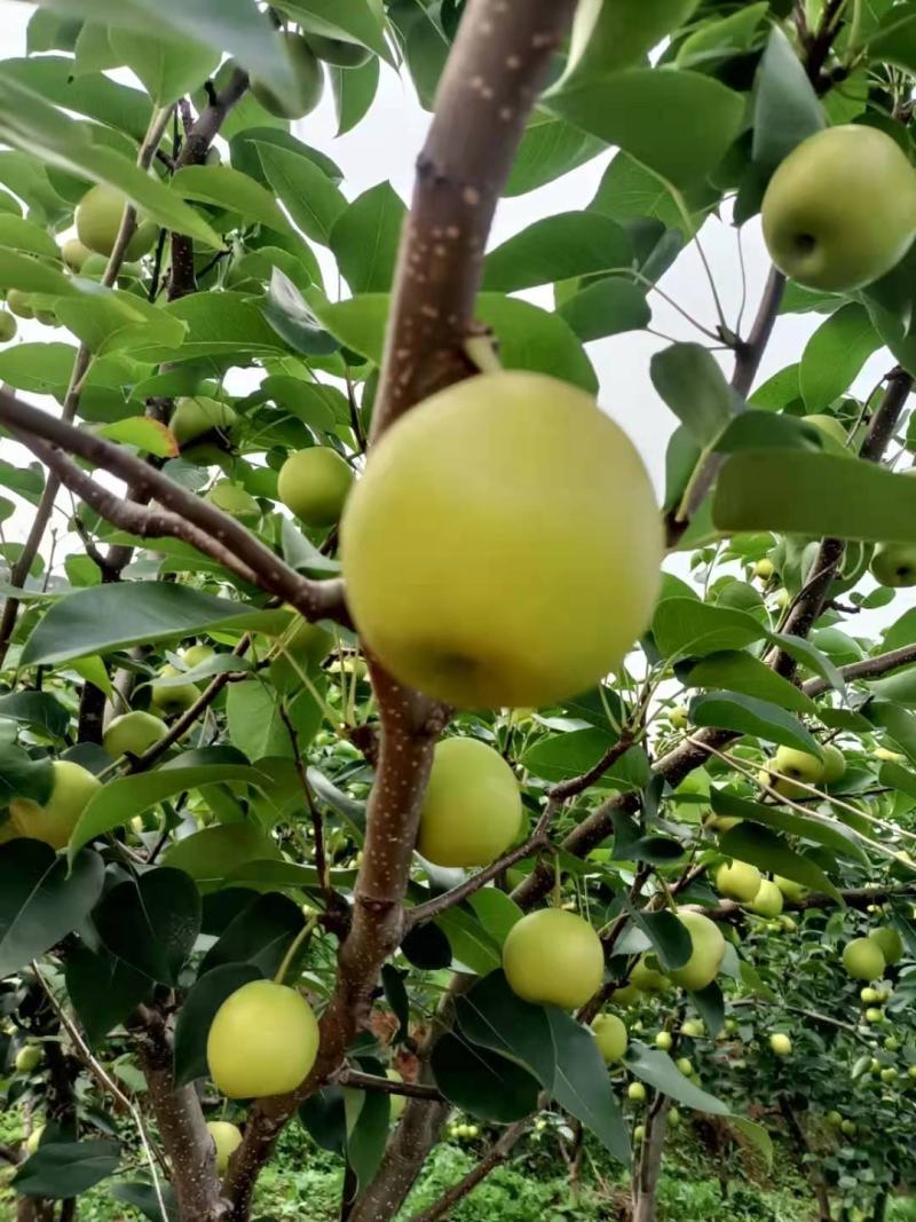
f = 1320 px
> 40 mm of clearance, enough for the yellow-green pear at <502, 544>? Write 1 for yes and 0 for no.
0
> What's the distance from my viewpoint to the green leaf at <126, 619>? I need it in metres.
Depth: 0.545 m.
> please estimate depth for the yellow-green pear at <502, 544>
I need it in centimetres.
Its depth is about 31.3 cm.
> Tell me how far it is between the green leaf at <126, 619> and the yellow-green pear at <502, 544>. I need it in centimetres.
~27.5 cm
